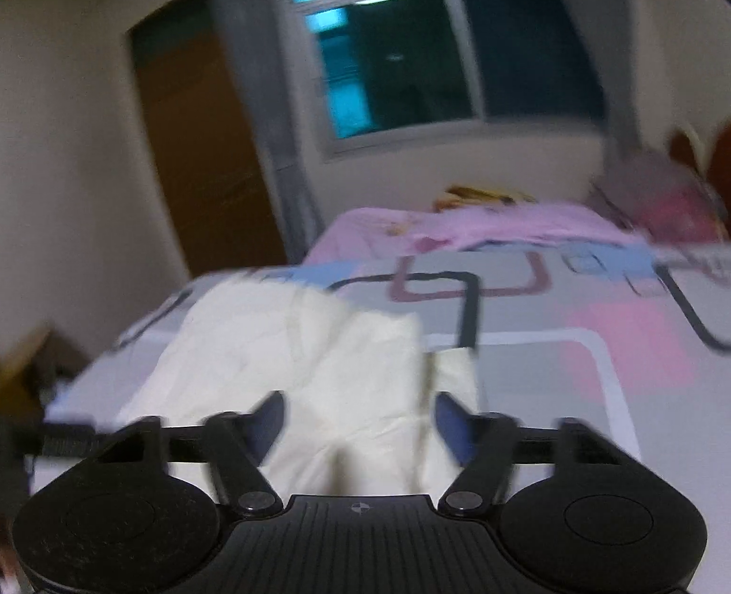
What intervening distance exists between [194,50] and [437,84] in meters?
1.39

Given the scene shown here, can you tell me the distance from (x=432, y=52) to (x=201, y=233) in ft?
5.58

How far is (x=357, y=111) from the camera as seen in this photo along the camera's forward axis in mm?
1685

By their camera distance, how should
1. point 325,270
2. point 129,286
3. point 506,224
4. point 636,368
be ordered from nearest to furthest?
point 636,368
point 325,270
point 506,224
point 129,286

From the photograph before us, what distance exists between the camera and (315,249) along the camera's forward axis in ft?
3.65

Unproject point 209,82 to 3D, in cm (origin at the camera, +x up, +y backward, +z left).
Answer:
(121.6, -158.2, 86.8)

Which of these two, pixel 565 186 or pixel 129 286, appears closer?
pixel 565 186

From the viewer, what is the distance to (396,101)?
5.333 ft

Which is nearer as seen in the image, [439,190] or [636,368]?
[636,368]

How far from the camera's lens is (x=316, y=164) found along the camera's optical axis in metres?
1.77

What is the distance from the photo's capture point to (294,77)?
1580 mm

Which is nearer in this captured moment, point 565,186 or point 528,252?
point 528,252

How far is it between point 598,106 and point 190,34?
2.31 meters

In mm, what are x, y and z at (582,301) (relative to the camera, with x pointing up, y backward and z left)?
(-2, -347, -245)

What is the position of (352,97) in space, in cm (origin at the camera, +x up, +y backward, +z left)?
(105.3, -165.7, 6.3)

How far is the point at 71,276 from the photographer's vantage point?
1.42 m

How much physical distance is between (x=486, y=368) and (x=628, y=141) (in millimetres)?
1865

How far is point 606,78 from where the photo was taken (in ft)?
3.98

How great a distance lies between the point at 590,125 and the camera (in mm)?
1428

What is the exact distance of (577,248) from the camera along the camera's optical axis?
0.47 m

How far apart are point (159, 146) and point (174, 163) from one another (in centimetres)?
17.1

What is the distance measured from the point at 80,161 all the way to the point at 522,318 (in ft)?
7.49

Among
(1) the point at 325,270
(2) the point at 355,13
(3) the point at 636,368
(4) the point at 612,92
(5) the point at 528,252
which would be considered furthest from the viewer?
(2) the point at 355,13
